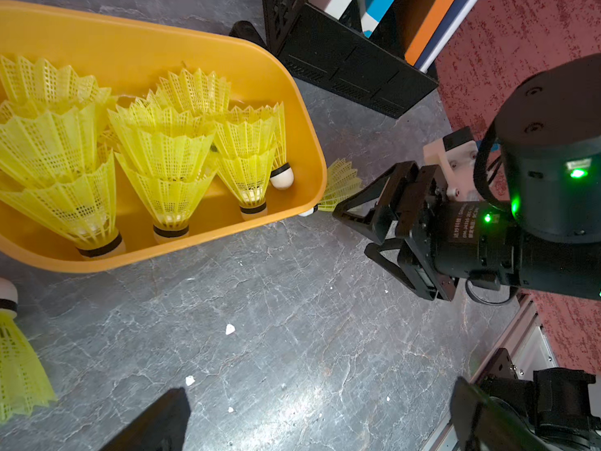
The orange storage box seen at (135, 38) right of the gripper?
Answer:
no
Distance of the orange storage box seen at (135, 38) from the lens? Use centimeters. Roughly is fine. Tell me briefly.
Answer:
From the lens, the orange storage box seen at (135, 38) is about 21 cm away.
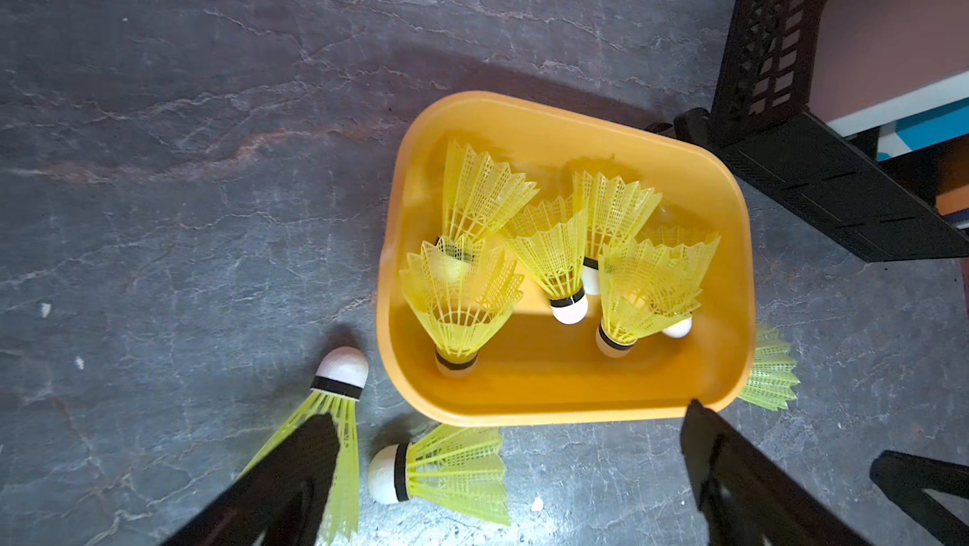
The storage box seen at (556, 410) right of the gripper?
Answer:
yes
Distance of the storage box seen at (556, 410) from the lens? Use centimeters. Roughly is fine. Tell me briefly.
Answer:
From the lens, the storage box seen at (556, 410) is about 19 cm away.
